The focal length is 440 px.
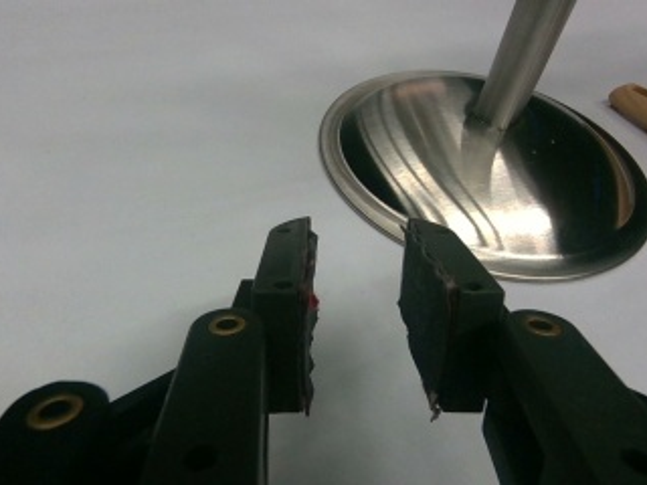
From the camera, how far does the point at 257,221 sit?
0.540 ft

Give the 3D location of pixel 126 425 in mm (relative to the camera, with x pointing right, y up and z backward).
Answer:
(-28, -26, -62)

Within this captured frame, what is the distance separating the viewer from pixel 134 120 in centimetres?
20.1

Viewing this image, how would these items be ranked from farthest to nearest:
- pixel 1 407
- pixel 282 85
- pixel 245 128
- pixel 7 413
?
pixel 282 85, pixel 245 128, pixel 1 407, pixel 7 413

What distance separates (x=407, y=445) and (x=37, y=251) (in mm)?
133

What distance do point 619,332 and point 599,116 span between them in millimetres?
145

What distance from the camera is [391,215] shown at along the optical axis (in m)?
0.17

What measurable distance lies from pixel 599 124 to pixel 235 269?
0.21 metres

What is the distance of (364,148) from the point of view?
0.636 feet

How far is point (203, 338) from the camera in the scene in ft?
0.22

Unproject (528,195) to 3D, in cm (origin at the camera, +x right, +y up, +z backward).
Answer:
(8.4, 2.0, -18.1)

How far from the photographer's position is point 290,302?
0.07 meters

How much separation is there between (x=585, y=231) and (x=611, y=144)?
71mm

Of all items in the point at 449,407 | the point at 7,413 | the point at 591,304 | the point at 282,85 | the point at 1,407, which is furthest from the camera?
the point at 282,85

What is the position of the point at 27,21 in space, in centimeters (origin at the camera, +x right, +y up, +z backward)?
(-17.6, 13.2, -25.7)

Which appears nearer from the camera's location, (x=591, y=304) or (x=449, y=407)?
(x=449, y=407)

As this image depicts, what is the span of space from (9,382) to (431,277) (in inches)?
4.52

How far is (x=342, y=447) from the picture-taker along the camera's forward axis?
0.11 metres

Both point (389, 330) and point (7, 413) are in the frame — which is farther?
point (389, 330)

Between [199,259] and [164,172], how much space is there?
5.0cm

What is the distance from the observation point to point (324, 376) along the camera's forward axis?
0.411 ft

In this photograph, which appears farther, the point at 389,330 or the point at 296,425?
the point at 389,330

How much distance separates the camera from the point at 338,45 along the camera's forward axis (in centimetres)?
26.8
